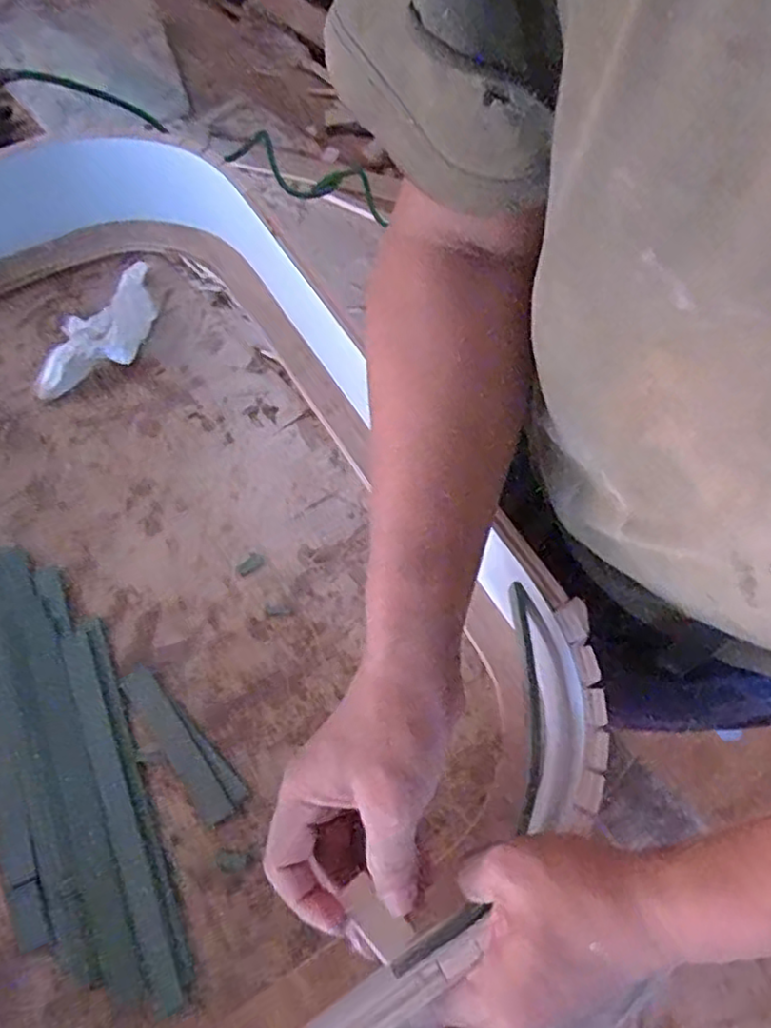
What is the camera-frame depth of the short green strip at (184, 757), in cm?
47.2
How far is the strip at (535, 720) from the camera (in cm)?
39.7
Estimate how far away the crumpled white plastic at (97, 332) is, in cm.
59.7
